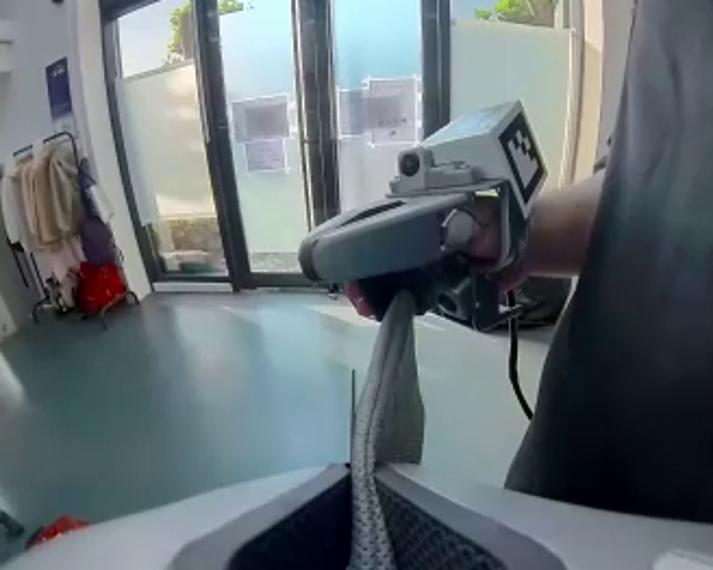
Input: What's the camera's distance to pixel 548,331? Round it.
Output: The camera is separated from pixel 548,331 by 1.9 metres.
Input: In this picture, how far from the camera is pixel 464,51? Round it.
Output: The scene depth at pixel 464,51 is 1.8 metres.
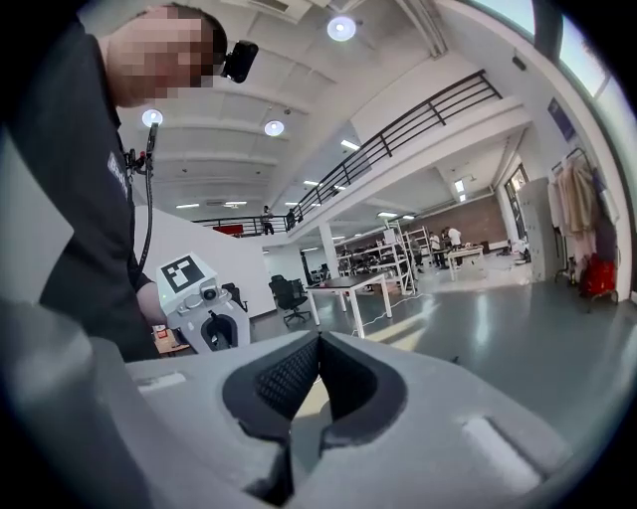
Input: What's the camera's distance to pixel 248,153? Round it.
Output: The camera is separated from pixel 248,153 by 4.9 metres.
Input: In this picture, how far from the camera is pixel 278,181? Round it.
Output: The scene depth at pixel 278,181 is 6.1 metres.
